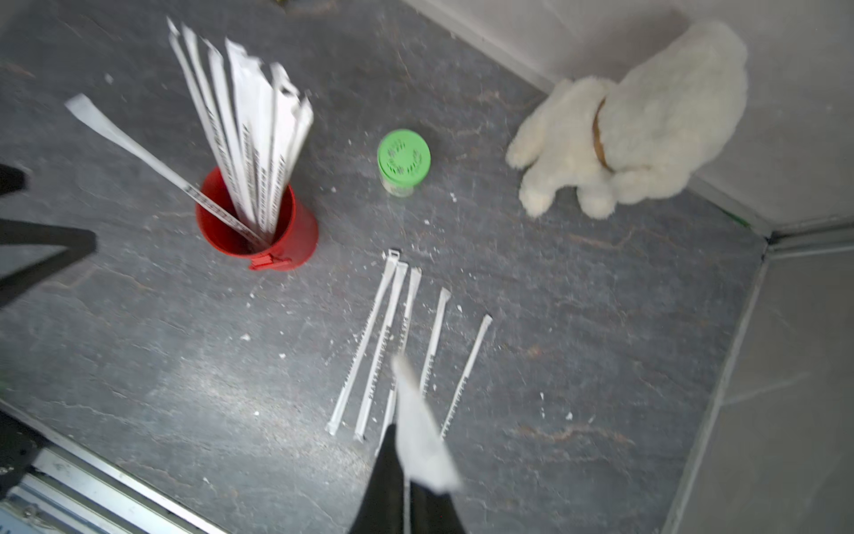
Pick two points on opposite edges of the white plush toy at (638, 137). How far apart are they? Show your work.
Physical size ≈ 12.1 cm
Opposite edges: (615, 83), (664, 197)
Size in the image = √((664 - 615)² + (197 - 83)²) = 124 px
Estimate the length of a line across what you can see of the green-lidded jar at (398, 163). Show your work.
Physical size ≈ 6.5 cm
Opposite edges: (379, 167), (430, 157)
Size in the image = √((430 - 379)² + (167 - 157)²) = 52 px
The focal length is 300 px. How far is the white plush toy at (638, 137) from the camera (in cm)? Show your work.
Distance from the camera = focal length × physical size / size in the image = 300 × 12.1 / 124 = 29.3 cm
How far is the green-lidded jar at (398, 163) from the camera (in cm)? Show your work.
Distance from the camera = focal length × physical size / size in the image = 300 × 6.5 / 52 = 37.5 cm
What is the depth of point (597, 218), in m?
0.446
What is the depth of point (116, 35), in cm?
41.1
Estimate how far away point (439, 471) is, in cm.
7.1
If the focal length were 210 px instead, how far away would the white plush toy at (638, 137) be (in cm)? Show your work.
Distance from the camera = focal length × physical size / size in the image = 210 × 12.1 / 124 = 20.5 cm
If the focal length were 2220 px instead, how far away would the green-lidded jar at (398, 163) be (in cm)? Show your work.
Distance from the camera = focal length × physical size / size in the image = 2220 × 6.5 / 52 = 277.5 cm
